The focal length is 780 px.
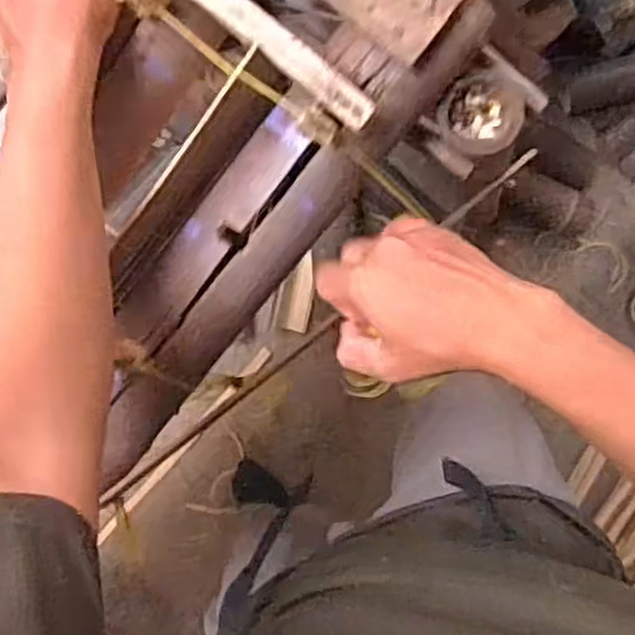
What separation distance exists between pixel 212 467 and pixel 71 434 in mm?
1167

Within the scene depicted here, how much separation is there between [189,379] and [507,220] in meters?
0.952

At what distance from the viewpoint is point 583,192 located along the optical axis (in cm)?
133.5

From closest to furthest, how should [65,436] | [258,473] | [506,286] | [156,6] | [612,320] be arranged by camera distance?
[65,436] → [506,286] → [156,6] → [612,320] → [258,473]

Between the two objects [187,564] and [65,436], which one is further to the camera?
[187,564]

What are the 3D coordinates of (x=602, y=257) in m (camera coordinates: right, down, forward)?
(0.503, -0.106, 1.368)

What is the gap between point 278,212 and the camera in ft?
1.629

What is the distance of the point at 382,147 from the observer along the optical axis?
49.2 cm

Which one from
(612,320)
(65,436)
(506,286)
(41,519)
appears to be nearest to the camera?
(41,519)

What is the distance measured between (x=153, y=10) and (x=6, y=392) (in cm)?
25.1

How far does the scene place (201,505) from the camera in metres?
1.539

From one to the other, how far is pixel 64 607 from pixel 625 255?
125.9cm

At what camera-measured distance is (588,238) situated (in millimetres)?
1362

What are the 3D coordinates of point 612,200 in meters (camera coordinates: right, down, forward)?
(0.509, -0.202, 1.337)

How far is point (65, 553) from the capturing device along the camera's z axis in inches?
12.72

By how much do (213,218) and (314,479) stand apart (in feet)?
3.648

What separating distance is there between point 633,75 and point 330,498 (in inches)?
37.08

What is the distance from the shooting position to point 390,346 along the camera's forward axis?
1.488 ft

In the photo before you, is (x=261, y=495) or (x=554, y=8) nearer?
(x=554, y=8)

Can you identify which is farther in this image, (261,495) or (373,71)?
(261,495)

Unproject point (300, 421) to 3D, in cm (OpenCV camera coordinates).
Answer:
(-3.3, 20.4, 153.1)

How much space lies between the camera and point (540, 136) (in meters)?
1.302

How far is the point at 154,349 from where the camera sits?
0.522 metres
